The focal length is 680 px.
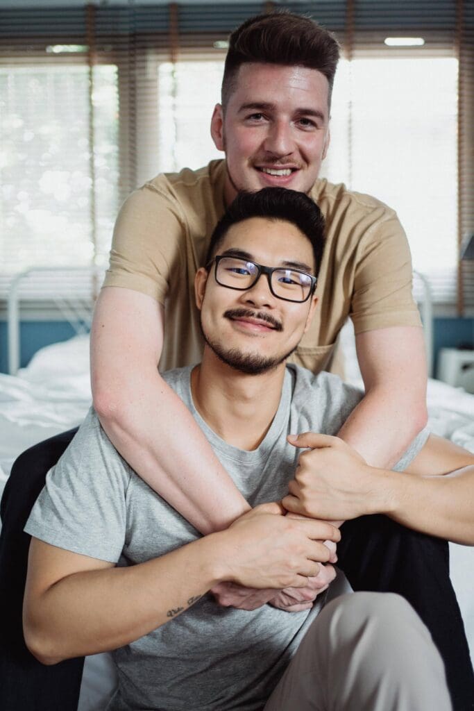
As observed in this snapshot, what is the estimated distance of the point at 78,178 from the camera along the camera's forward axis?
4.10 m

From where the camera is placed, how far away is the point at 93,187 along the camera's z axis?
13.4ft

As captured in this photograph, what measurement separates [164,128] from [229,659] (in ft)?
11.6

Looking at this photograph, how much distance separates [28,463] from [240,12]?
3.62 metres

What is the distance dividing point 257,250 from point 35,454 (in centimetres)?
53

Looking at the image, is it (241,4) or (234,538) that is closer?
(234,538)

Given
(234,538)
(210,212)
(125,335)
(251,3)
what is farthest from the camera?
(251,3)

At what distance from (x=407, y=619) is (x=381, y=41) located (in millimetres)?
3842

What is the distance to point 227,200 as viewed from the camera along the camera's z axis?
5.15ft

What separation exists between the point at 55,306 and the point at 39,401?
1791mm

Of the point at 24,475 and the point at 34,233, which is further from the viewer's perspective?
the point at 34,233

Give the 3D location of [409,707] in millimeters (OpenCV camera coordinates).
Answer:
(191, 389, 754)

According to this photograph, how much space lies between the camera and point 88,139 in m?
4.07

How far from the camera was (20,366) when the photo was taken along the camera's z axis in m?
4.31

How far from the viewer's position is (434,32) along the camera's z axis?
12.9 ft

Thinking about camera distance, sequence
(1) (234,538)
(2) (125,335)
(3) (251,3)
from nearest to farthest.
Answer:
(1) (234,538)
(2) (125,335)
(3) (251,3)

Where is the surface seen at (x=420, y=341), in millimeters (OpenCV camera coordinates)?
(359, -28, 1341)

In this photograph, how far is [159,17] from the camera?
404cm

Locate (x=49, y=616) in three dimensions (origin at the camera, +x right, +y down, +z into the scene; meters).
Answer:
(-0.26, 0.37, 0.96)

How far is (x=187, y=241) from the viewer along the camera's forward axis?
149cm

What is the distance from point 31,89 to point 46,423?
108 inches

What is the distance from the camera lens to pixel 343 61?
157 inches

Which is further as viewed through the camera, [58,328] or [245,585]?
[58,328]
